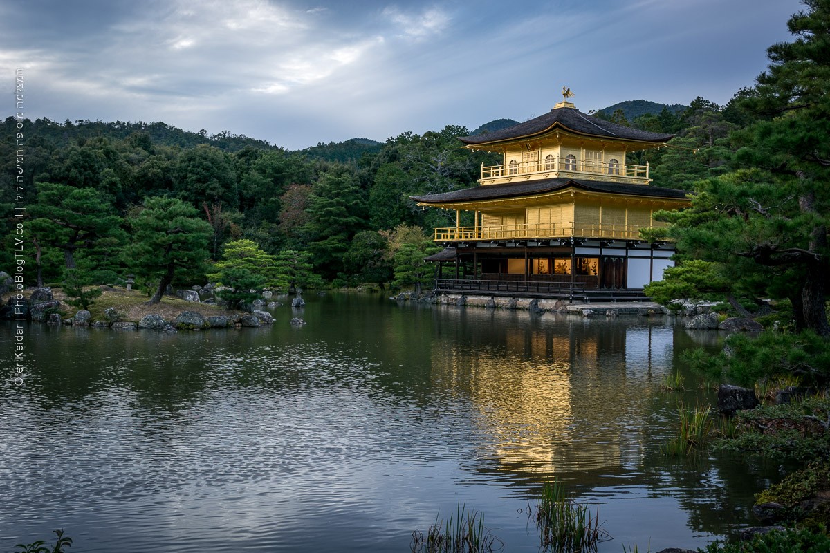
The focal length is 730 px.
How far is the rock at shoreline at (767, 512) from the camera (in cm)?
718.4
